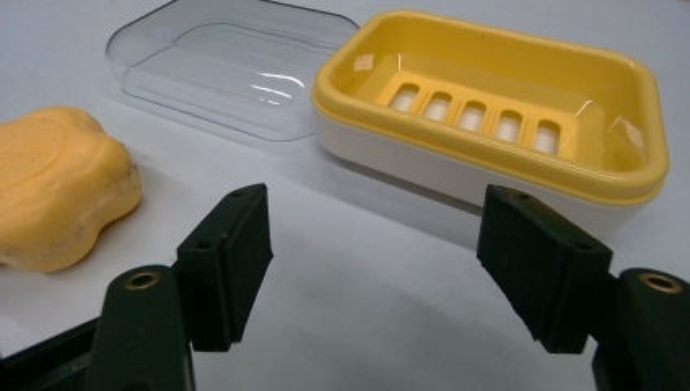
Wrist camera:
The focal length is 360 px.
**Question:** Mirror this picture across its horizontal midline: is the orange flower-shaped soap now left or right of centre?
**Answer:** left

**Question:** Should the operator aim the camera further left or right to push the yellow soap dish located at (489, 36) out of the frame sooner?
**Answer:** left

